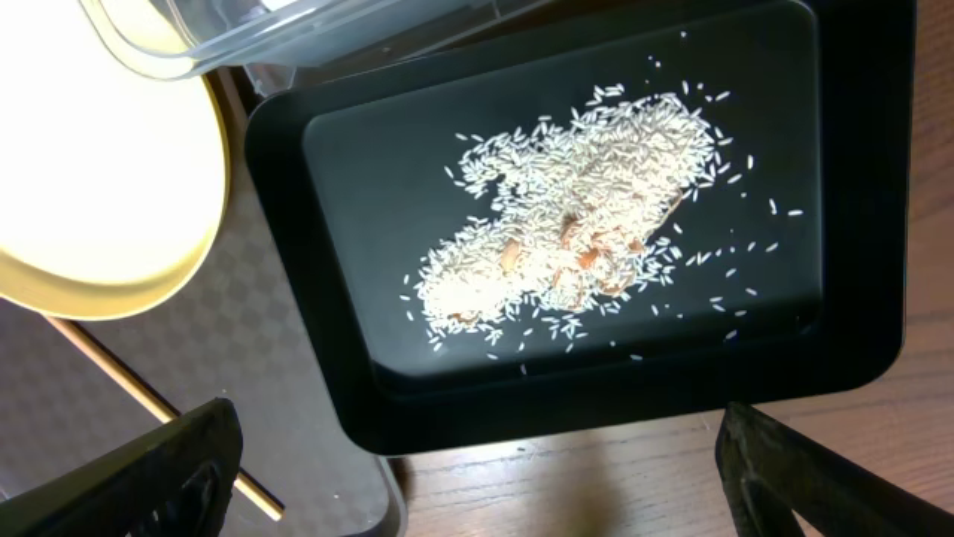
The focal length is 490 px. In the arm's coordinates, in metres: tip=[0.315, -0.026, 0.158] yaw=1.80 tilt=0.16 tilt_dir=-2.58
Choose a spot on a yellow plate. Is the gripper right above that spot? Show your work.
Yellow plate: pixel (114, 158)
Where the gripper would land: (491, 247)
Error right in the picture ~ -0.203 m
Error up in the picture ~ 0.044 m
Picture right, in the arm's axes = (cos(yaw), sin(yaw)) = (cos(1.80), sin(1.80)) = (-0.227, 0.974)
Picture up, in the arm's axes = (-sin(yaw), cos(yaw)) = (-0.974, -0.227)
Move = error right * picture right + error up * picture up = -0.203 * (-0.227, 0.974) + 0.044 * (-0.974, -0.227) = (0.003, -0.208) m
Goal = tip + move = (0.315, -0.026) + (0.003, -0.208) = (0.318, -0.234) m
Distance to move = sqrt(0.003**2 + (-0.208)**2) = 0.208 m
Lined up (within 0.02 m)? 0.208 >= 0.02, so no
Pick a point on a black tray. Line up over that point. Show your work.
Black tray: pixel (352, 143)
Where the gripper would land: (491, 247)
Error right in the picture ~ -0.071 m
Error up in the picture ~ 0.052 m
Picture right, in the arm's axes = (cos(yaw), sin(yaw)) = (cos(1.80), sin(1.80)) = (-0.227, 0.974)
Picture up, in the arm's axes = (-sin(yaw), cos(yaw)) = (-0.974, -0.227)
Move = error right * picture right + error up * picture up = -0.071 * (-0.227, 0.974) + 0.052 * (-0.974, -0.227) = (-0.035, -0.081) m
Goal = tip + move = (0.315, -0.026) + (-0.035, -0.081) = (0.280, -0.107) m
Distance to move = sqrt((-0.035)**2 + (-0.081)**2) = 0.088 m
Lined up to begin with (within 0.02 m)? 0.088 >= 0.02, so no
